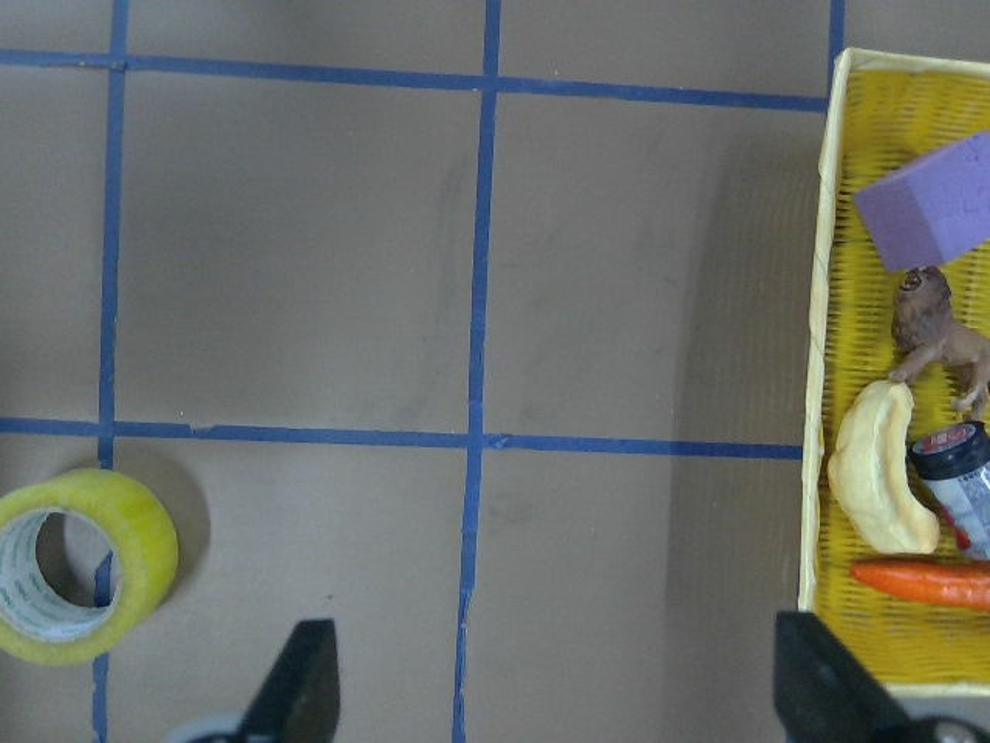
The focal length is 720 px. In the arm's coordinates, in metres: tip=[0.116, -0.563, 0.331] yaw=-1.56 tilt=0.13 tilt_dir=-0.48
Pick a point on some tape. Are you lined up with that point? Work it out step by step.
Tape: at (50, 630)
Going straight down, the gripper lands at: (491, 464)
Gap right in the image ≈ -0.277 m
Gap up in the image ≈ -0.093 m
Image right, in the arm's axes = (cos(yaw), sin(yaw)) = (cos(-1.56), sin(-1.56)) = (0.011, -1.000)
Image up, in the arm's axes = (-sin(yaw), cos(yaw)) = (1.000, 0.011)
Move = gap right · image right + gap up · image up = -0.277 · (0.011, -1.000) + (-0.093) · (1.000, 0.011) = (-0.096, 0.276) m
New position = tip + move = (0.116, -0.563) + (-0.096, 0.276) = (0.020, -0.287) m
Distance to move = √((-0.096)² + 0.276²) = 0.292 m
Lined up (within 0.02 m)? 0.292 ≥ 0.02, so no
